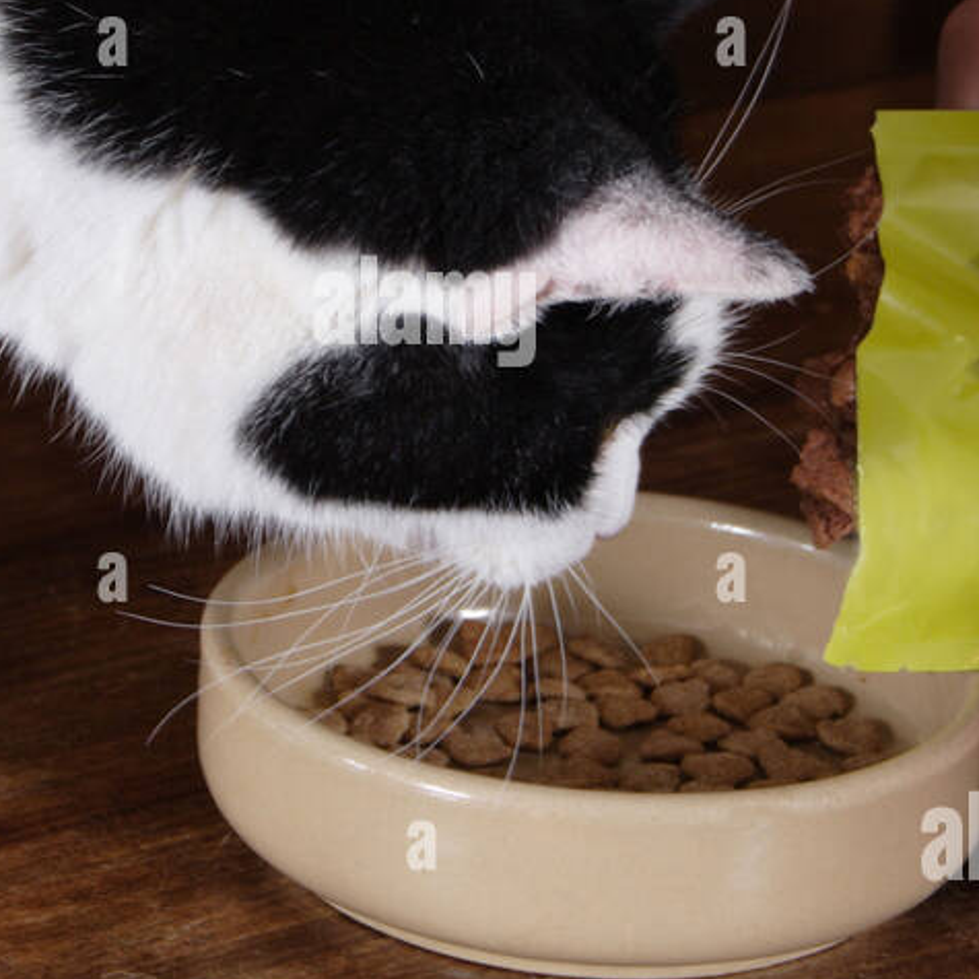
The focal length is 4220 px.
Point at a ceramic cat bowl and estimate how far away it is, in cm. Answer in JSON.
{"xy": [565, 833], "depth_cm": 67.3}
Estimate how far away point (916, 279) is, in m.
0.706
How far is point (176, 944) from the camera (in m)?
0.720
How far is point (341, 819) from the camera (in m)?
0.690
